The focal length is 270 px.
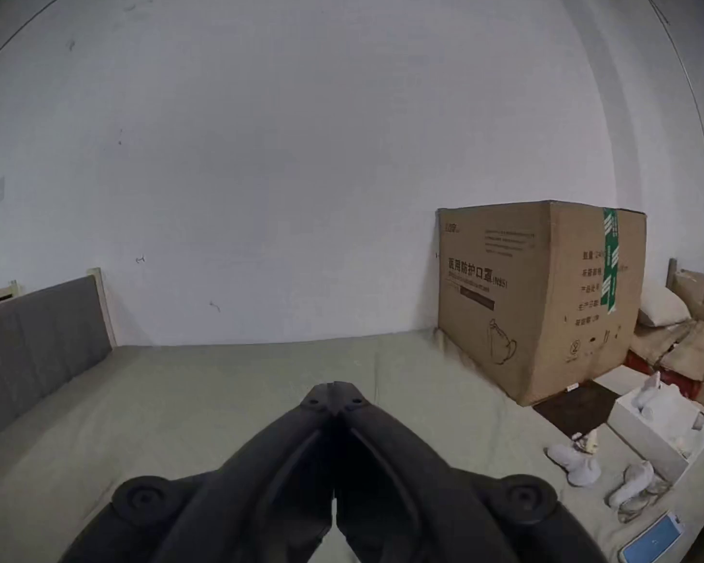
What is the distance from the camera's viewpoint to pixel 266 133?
35.72 inches

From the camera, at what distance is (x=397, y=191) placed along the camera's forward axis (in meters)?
1.023

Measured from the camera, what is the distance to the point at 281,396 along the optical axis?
2.280ft

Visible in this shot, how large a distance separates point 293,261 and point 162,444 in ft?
2.484

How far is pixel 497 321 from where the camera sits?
70.6cm

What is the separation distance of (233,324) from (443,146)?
1.134m

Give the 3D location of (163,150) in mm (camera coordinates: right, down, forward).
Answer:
(-759, -535, 854)

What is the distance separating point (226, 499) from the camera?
45 mm

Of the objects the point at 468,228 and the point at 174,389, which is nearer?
the point at 174,389

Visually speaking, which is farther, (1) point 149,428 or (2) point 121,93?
(2) point 121,93

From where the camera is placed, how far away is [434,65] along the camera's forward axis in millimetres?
914

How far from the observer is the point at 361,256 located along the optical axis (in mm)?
1056

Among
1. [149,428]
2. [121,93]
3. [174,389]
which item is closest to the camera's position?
[149,428]

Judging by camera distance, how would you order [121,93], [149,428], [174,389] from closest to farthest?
[149,428], [174,389], [121,93]

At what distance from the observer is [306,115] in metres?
0.912

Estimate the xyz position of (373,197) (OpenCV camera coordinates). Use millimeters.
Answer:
(87, -320, 1016)

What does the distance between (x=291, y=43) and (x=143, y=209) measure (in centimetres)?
93.3

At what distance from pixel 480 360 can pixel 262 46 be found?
4.736 ft

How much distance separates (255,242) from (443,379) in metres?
0.804

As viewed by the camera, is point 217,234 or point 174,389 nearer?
point 174,389

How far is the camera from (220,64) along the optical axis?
2.642 feet

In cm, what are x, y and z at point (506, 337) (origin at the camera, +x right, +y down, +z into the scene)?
(42.1, 15.3, 66.3)

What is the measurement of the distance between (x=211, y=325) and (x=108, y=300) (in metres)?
0.561
